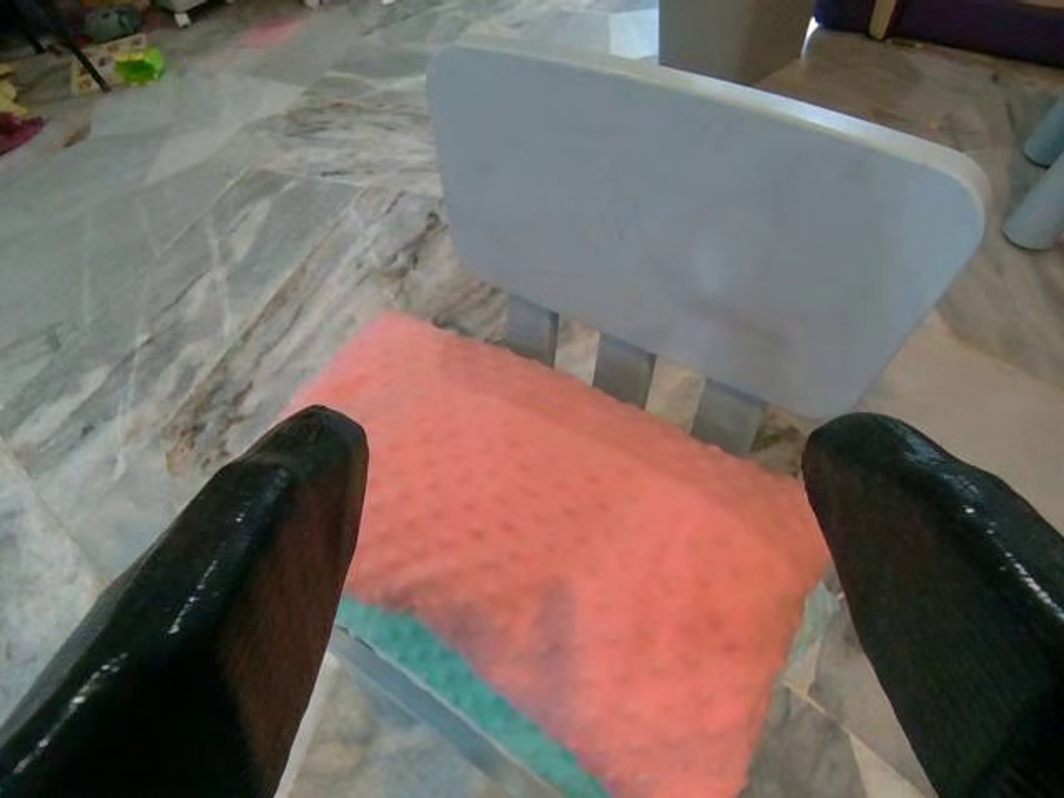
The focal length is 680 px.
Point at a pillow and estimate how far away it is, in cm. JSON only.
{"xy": [582, 532], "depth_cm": 41.6}
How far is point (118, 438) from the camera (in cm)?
111.7
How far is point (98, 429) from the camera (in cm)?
113.4
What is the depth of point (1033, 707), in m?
0.06
